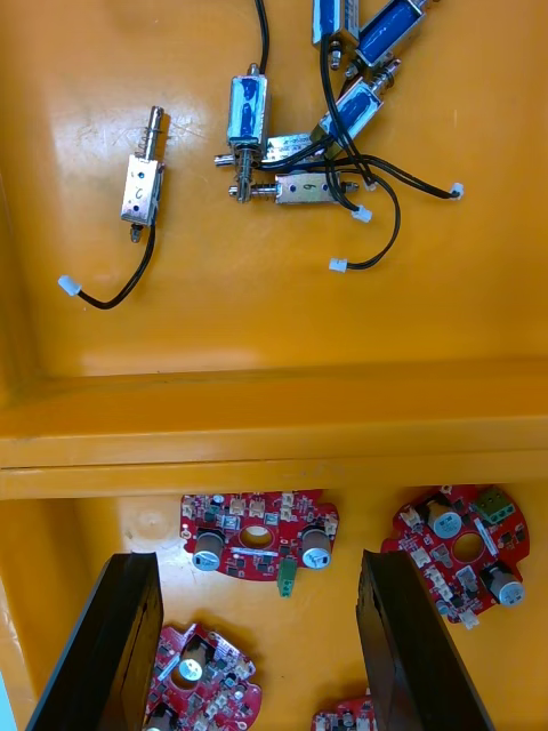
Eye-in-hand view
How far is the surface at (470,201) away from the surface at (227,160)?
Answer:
4.7 inches
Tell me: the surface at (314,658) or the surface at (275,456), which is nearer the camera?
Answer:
the surface at (275,456)
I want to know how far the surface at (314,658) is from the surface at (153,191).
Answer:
12.0 inches
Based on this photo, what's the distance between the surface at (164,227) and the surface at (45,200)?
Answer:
2.5 inches
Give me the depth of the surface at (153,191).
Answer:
8.2 inches
